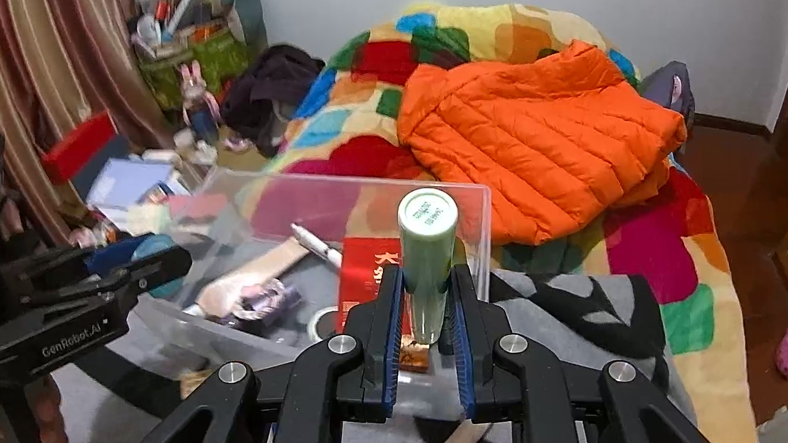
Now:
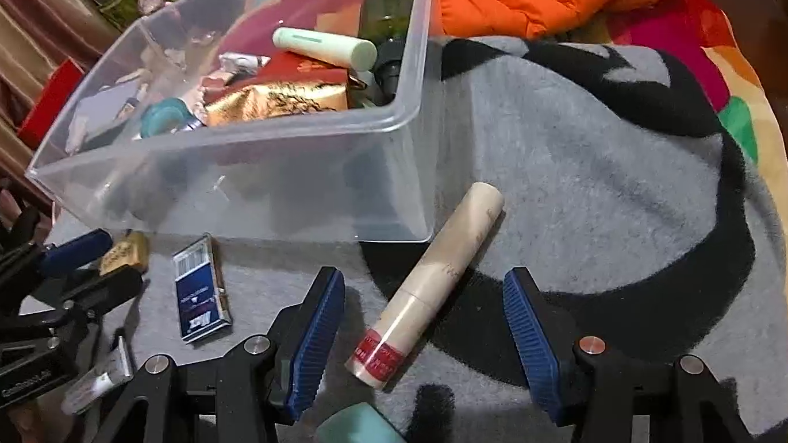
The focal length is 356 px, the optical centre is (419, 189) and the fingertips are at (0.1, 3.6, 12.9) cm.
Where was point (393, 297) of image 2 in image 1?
out of view
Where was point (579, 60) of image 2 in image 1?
[568, 302]
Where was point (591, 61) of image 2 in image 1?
[577, 303]
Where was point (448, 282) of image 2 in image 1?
out of view
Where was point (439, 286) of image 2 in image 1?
out of view
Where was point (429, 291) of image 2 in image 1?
out of view
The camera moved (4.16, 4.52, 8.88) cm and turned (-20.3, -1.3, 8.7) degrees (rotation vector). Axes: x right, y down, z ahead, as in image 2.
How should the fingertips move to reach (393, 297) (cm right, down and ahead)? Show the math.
In image 1: out of view, so can't triangulate
Depth ≈ 11.4 cm
Right of the camera ≈ -0.9 cm
Down from the camera ≈ 3.6 cm
From the fingertips = (right, down, depth) - fingertips = (-0.9, 3.6, 11.4) - (0.1, 3.6, 12.9) = (-1.0, 0.0, -1.5) cm
Between the fingers? yes
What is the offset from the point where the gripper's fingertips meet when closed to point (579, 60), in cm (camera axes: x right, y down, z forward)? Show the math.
In image 1: (568, 302)
Lens distortion: too large to triangulate
Depth ≈ 15.7 cm
Right of the camera ≈ 8.0 cm
Down from the camera ≈ -6.4 cm
From the fingertips = (right, down, depth) - fingertips = (8.0, -6.4, 15.7) - (0.1, 3.6, 12.9) = (7.9, -10.0, 2.8) cm
Between the fingers? no
